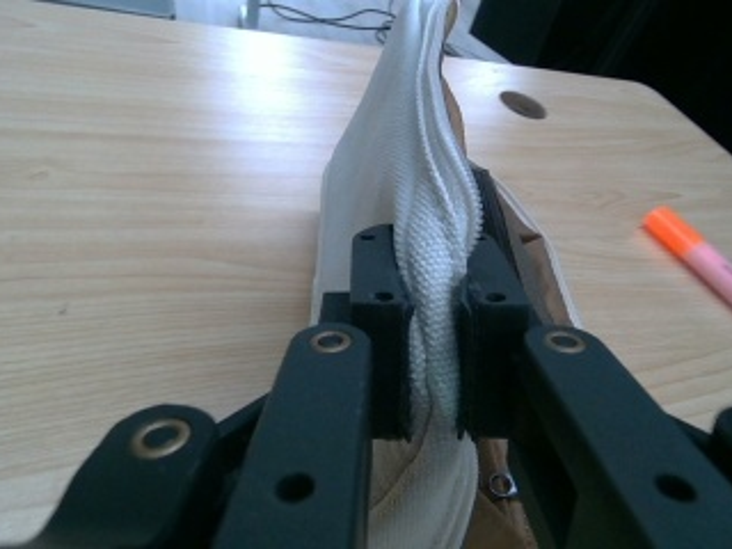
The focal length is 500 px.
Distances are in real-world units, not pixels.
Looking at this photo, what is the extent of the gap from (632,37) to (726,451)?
160.7 centimetres

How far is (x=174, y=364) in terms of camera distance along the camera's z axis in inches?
8.27

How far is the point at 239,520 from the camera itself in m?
0.048

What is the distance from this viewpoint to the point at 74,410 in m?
0.189

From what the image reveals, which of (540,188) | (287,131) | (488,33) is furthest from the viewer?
(488,33)

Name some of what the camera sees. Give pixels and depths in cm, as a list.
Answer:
- highlighter [719,275]: 33.7 cm

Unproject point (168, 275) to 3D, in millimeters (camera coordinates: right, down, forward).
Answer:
(-94, 1, 239)

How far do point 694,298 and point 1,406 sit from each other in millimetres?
389

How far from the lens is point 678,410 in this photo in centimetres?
25.9

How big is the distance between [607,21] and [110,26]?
1492 mm

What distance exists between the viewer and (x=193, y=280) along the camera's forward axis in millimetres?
240

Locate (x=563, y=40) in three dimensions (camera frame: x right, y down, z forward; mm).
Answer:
(655, -776, 1608)

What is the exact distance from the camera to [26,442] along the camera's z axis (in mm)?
178

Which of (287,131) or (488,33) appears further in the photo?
(488,33)

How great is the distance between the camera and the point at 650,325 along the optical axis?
0.301 metres

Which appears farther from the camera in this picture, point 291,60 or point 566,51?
point 566,51

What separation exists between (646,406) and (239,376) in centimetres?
17.8

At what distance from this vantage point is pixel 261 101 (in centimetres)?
36.1
